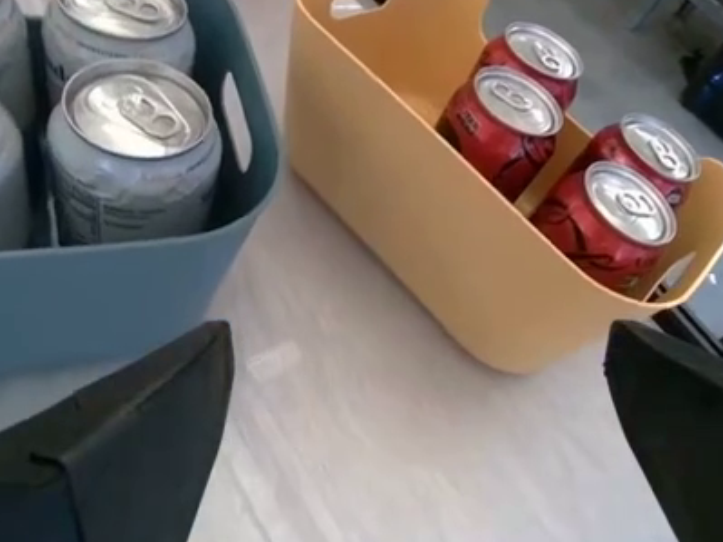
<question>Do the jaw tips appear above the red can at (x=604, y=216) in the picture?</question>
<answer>No</answer>
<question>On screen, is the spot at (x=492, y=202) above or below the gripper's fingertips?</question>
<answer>Above</answer>
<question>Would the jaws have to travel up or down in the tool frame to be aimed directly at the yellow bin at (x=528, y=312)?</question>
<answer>Down</answer>
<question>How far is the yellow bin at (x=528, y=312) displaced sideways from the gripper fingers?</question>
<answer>0.069 metres to the right</answer>
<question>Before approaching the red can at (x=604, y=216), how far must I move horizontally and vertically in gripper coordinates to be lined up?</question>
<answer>0.103 metres to the right, 0.032 metres down</answer>
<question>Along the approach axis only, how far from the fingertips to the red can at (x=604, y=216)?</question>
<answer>About 0.184 metres</answer>
